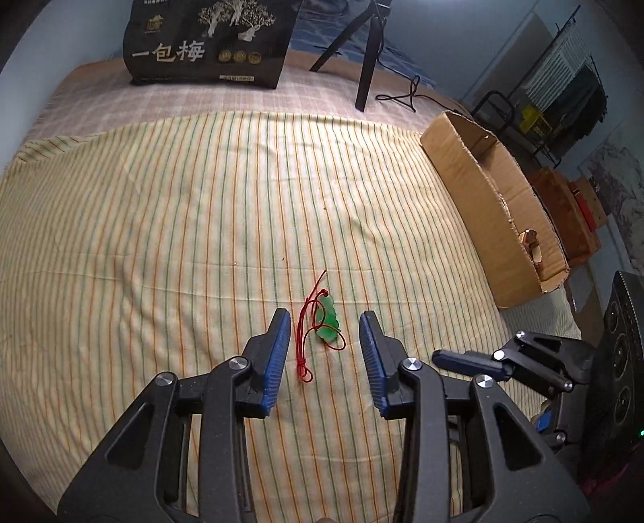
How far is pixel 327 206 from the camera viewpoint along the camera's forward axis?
0.207m

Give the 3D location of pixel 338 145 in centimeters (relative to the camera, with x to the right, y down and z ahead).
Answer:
(1.7, -11.6, 24.8)

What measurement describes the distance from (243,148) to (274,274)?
126 millimetres

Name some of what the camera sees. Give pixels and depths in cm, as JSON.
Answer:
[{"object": "striped bed", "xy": [161, 241], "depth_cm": 14.9}, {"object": "green pendant", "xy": [328, 326], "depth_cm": 16.2}, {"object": "cardboard box", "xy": [495, 225], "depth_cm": 21.3}]

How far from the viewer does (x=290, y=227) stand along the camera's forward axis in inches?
7.36

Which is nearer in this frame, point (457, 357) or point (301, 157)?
point (457, 357)

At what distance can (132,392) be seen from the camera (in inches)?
3.98

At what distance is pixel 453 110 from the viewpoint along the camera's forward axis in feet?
1.576

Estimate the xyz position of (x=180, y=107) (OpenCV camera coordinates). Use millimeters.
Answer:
(-161, -167, 212)

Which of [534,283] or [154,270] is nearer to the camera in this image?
[154,270]

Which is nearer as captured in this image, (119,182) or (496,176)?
(119,182)

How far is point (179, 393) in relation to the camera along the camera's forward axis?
64 mm

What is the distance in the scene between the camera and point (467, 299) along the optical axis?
21.3 cm

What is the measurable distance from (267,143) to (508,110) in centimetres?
246.7

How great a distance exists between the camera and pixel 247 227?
6.95 inches

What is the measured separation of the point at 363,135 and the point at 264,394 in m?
0.285

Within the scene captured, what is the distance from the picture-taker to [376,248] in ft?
0.668

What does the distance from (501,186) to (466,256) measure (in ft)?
0.700
